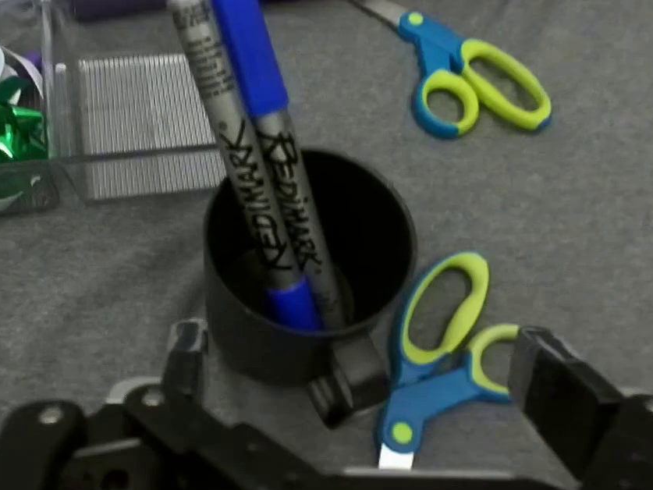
Seen from the camera, does reaching the black cup from its right put the hand between the handle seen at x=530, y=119 and the black cup?

Yes

After trading the spots of the handle and the black cup, which way would the handle have moved in the picture, left or right?

Left

If the two objects were actually the same size, which would look bigger in the image, the black cup or the handle?

The black cup

Would the black cup need a longer hook than the handle to pull it in to the camera?

No

If pixel rows were numbered from the bottom of the photo upward, which of the black cup or the handle would sit on a higher-numbered row?

The handle

